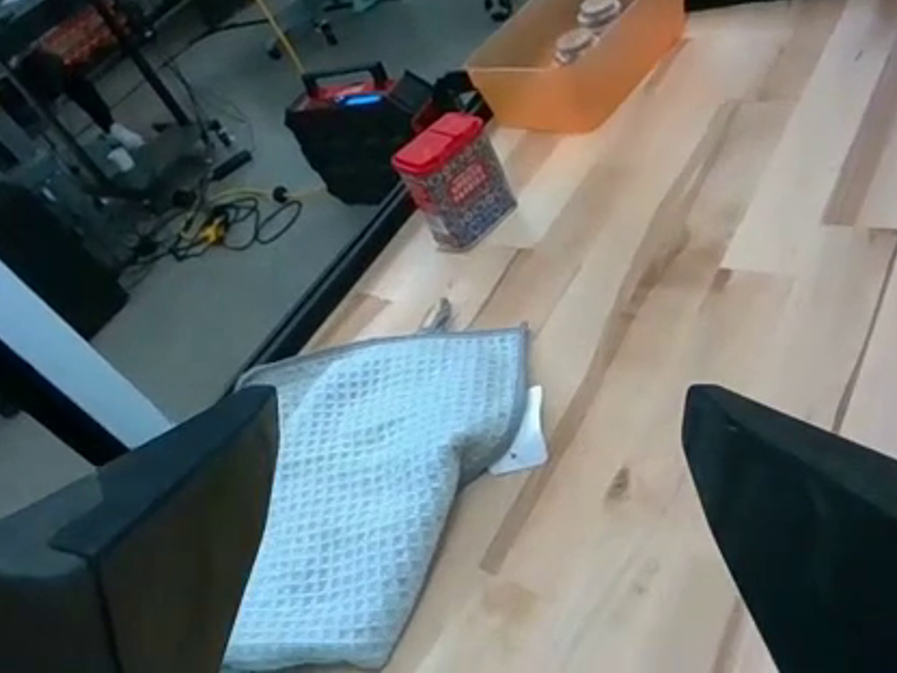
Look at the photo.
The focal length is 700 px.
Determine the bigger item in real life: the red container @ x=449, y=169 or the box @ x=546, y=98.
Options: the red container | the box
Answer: the box
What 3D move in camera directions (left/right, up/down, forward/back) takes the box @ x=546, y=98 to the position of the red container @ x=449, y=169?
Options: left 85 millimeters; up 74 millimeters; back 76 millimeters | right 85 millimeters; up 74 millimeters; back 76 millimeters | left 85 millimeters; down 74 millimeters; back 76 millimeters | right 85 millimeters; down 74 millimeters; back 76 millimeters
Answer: left 85 millimeters; down 74 millimeters; back 76 millimeters
